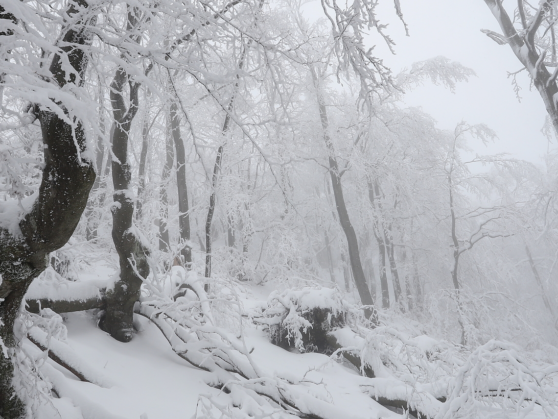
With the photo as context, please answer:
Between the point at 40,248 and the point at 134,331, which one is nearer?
the point at 40,248

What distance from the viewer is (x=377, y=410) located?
16.3 feet

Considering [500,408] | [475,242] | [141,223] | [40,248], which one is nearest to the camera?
[40,248]

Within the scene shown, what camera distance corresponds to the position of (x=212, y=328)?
4470 mm

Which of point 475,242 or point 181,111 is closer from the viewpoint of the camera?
point 181,111

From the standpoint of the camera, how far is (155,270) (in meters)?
4.54

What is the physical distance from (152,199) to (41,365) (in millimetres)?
6023

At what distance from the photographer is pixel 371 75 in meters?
3.08

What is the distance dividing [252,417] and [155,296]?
89.6 inches

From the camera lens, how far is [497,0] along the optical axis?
24.1ft

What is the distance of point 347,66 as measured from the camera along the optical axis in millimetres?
3125

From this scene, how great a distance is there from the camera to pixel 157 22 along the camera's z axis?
233 centimetres

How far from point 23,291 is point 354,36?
2.90 meters

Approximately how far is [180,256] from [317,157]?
7.88m

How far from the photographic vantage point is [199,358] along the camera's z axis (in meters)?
4.39

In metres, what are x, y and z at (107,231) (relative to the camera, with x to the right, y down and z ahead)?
(-3.64, 0.47, 7.92)

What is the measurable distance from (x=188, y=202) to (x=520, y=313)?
13141 millimetres

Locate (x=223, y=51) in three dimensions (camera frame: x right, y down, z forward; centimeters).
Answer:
(-53, -143, 356)

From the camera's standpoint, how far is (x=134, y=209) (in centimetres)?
444

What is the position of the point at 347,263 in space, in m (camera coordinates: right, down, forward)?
(3.67, 3.05, 21.59)

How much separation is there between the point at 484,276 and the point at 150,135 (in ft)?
50.3

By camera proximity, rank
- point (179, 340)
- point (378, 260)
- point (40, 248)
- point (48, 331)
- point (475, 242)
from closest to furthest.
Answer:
point (40, 248), point (48, 331), point (179, 340), point (475, 242), point (378, 260)

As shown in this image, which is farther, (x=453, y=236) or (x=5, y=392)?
(x=453, y=236)
